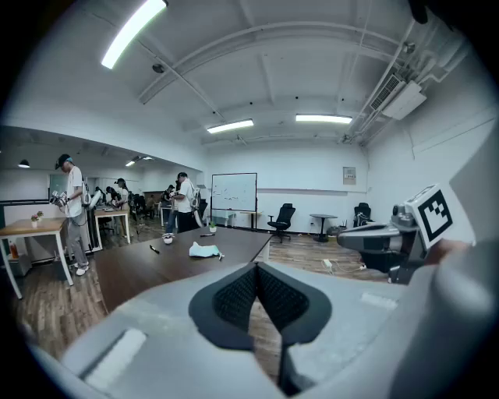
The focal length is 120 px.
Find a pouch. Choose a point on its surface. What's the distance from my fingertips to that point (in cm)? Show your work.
Where the fingertips would meet: at (261, 257), depth: about 11.0 cm
Pouch: at (204, 250), depth: about 66.6 cm
Forward = object depth - fingertip depth = 66.6 - 11.0 = 55.6 cm
Right of the fingertips: about -30.6 cm
Down from the fingertips: about 23.8 cm
Distance = sqrt(forward^2 + right^2 + down^2) = sqrt(55.6^2 + (-30.6)^2 + 23.8^2) = 67.8 cm
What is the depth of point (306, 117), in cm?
190.0
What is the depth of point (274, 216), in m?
3.622
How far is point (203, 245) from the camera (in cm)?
78.4
